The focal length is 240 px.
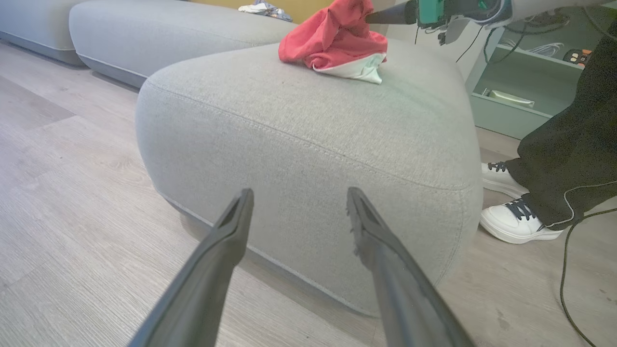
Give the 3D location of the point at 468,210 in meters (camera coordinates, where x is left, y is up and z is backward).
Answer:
(-0.175, -0.049, -0.253)

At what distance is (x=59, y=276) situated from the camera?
420mm

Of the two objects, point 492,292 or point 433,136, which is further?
point 492,292

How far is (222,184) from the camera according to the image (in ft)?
1.137

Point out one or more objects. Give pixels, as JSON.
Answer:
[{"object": "cable", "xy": [561, 289]}]

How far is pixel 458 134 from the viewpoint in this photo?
0.311 metres

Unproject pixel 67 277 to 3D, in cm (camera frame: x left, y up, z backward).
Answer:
(45.2, -21.2, -42.1)

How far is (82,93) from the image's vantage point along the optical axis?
1015mm

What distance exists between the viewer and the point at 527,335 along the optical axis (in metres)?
0.439

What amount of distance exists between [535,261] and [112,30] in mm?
1696

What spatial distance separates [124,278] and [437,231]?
0.545 metres

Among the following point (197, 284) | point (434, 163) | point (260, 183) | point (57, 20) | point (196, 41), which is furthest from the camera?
point (57, 20)

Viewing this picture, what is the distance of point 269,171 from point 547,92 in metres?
1.604

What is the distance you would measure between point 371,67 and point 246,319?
1.590 feet

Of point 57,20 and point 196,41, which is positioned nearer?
point 196,41

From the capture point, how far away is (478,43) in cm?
132.9

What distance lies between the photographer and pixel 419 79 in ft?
1.440

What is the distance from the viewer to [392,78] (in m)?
0.417
